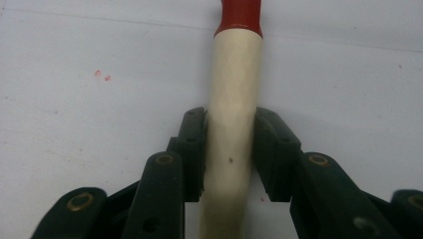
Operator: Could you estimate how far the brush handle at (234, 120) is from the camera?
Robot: 85 mm
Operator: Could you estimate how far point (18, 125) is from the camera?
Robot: 112 mm
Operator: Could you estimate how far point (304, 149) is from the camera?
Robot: 110 mm
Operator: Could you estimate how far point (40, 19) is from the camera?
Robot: 121 mm
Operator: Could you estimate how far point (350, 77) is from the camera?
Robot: 116 mm
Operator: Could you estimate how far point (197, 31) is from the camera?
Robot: 120 mm
